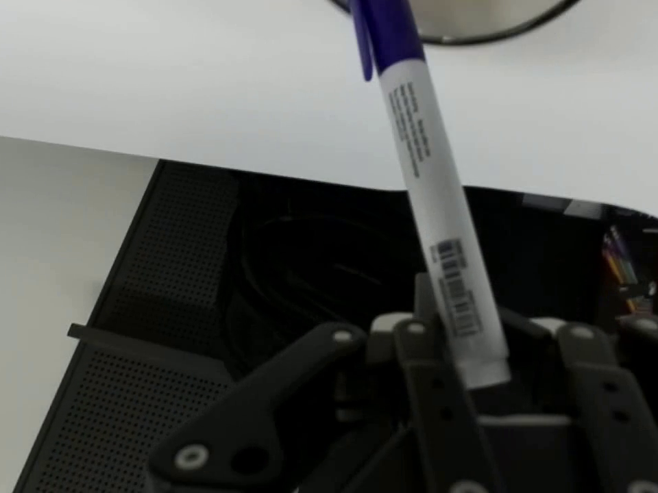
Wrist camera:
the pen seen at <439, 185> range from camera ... 14 cm
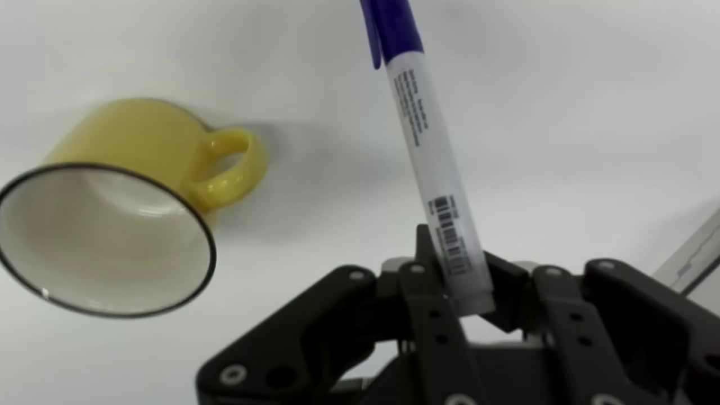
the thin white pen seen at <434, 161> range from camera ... 14 cm
